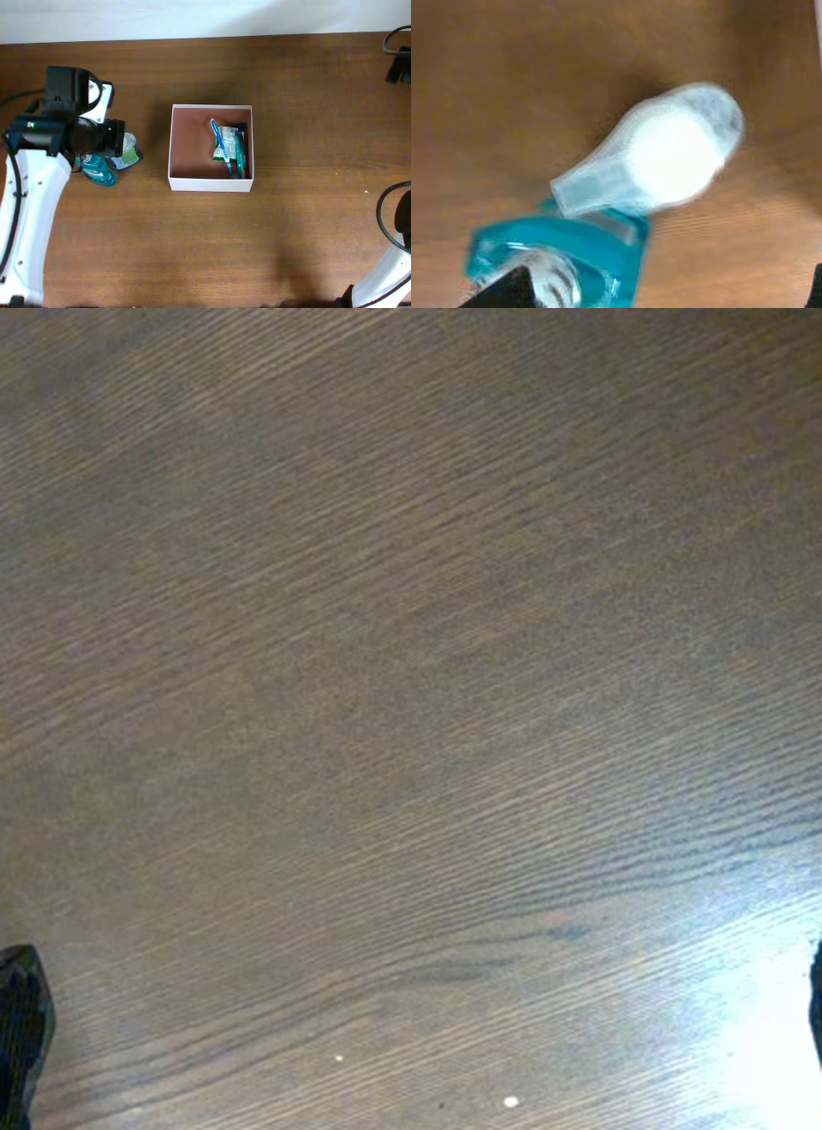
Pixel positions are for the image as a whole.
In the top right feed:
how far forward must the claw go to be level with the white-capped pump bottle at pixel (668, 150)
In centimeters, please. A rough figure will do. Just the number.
5

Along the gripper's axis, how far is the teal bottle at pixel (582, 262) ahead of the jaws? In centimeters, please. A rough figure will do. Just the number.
6

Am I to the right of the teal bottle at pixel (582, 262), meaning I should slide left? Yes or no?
yes

